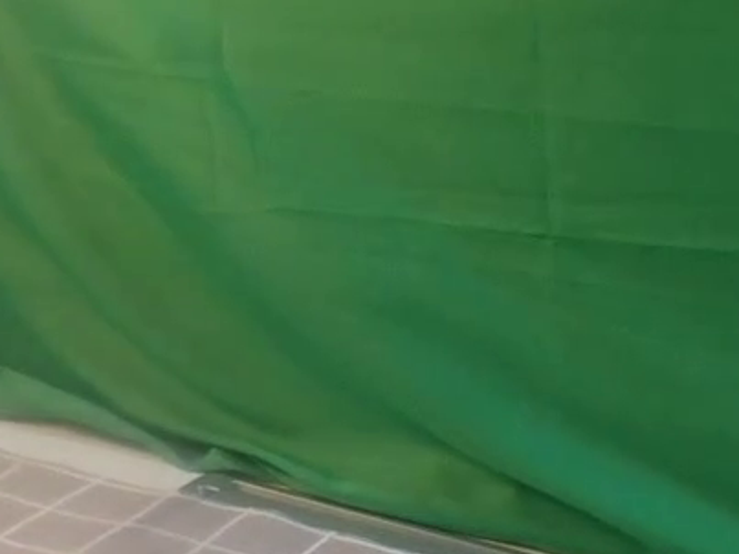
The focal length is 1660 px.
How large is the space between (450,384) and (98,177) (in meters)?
0.24

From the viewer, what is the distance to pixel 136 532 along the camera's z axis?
0.83 metres

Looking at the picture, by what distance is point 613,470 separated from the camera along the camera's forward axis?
788mm

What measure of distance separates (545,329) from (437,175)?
0.09 metres

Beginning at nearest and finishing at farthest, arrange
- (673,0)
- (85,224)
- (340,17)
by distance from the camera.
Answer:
1. (673,0)
2. (340,17)
3. (85,224)

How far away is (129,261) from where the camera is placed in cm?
91.7

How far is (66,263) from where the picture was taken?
94.1cm

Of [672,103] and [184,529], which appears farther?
[184,529]

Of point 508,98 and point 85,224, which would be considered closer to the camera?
point 508,98

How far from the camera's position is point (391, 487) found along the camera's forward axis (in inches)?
33.61

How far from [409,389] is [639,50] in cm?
21.3

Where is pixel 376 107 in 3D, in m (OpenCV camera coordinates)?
(0.004, -0.084, 0.816)

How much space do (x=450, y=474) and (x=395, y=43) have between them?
0.709 ft

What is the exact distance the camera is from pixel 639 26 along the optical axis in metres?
0.73

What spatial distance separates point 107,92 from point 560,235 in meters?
0.28

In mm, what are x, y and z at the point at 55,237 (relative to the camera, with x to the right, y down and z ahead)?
(-174, -23, 940)

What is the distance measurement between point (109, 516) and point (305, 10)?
0.27 metres

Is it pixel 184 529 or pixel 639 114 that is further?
pixel 184 529

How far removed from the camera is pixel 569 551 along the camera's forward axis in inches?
31.70

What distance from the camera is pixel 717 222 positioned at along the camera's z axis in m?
0.74

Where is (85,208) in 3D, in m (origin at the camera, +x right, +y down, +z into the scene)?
(-0.156, -0.038, 0.927)

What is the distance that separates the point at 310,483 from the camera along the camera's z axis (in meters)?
0.87

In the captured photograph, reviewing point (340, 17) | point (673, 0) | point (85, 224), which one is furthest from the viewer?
point (85, 224)
